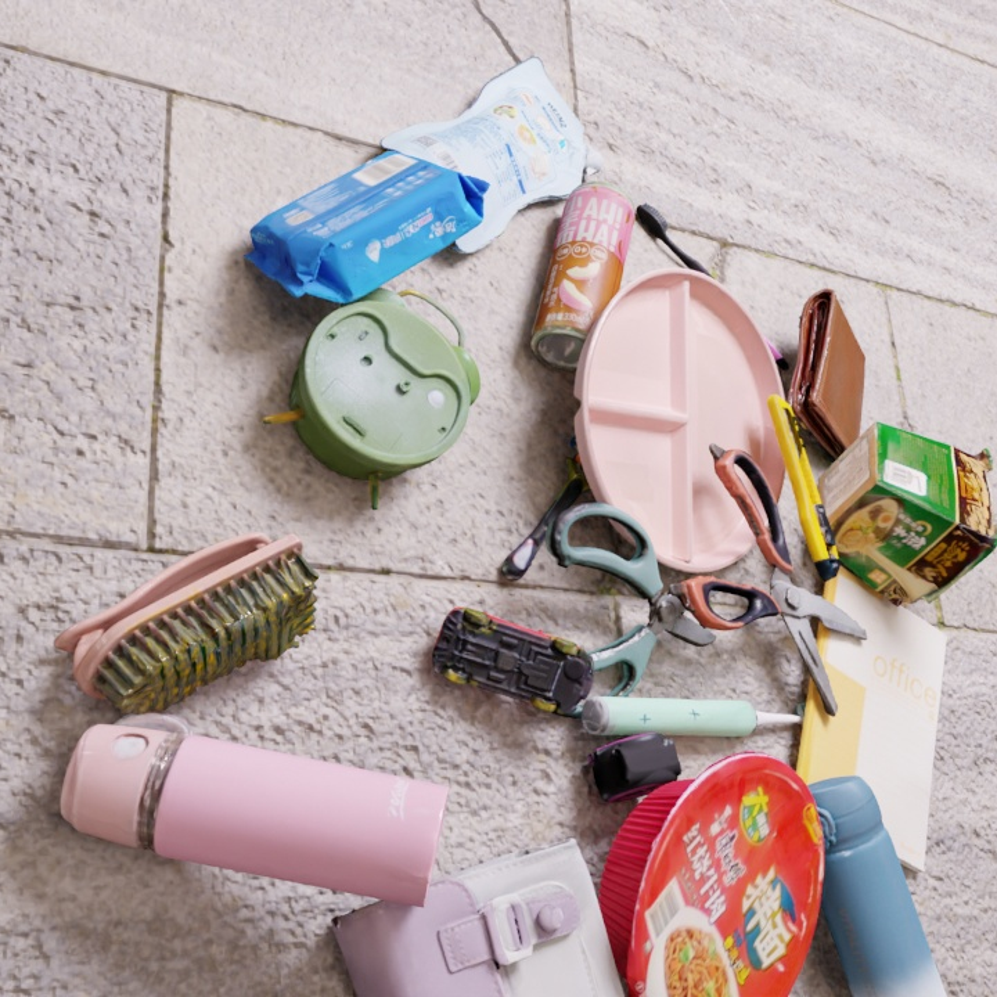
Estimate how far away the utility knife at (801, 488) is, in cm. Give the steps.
Opposite edges: (778, 395), (829, 580)
Actual size across the view: about 15.0 cm
Size in pixels = sqrt((829 - 778)^2 + (580 - 395)^2) = 192 px
Focal length: about 1270 px
Depth = focal length * actual size / size in pixels = 1270 * 15.0 / 192 = 99.2 cm
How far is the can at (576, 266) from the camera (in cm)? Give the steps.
Opposite edges: (606, 185), (561, 369)
Actual size across the view: about 14.5 cm
Size in pixels = sqrt((606 - 561)^2 + (369 - 185)^2) = 189 px
Depth = focal length * actual size / size in pixels = 1270 * 14.5 / 189 = 97.4 cm
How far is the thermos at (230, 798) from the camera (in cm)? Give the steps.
Opposite edges: (68, 761), (435, 854)
Actual size across the view: about 20.6 cm
Size in pixels = sqrt((435 - 68)^2 + (854 - 761)^2) = 379 px
Depth = focal length * actual size / size in pixels = 1270 * 20.6 / 379 = 69.0 cm
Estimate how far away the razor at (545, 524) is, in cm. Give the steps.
Opposite edges: (575, 437), (499, 579)
Actual size across the view: about 11.6 cm
Size in pixels = sqrt((575 - 499)^2 + (579 - 437)^2) = 161 px
Depth = focal length * actual size / size in pixels = 1270 * 11.6 / 161 = 91.5 cm
